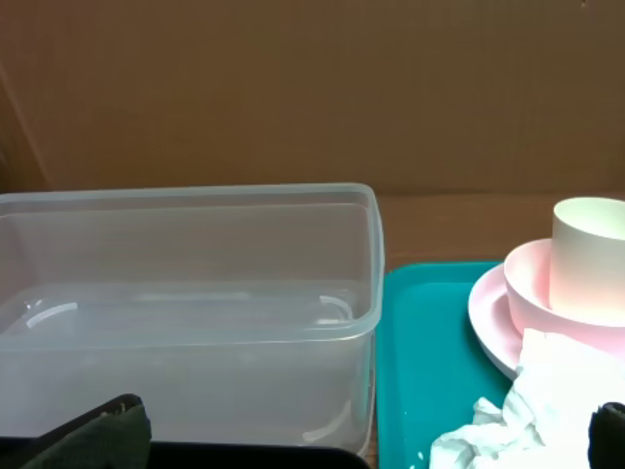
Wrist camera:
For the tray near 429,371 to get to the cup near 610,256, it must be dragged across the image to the right.
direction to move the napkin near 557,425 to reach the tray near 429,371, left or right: left
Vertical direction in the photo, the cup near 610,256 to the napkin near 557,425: down.
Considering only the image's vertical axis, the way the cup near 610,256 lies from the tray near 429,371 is up.
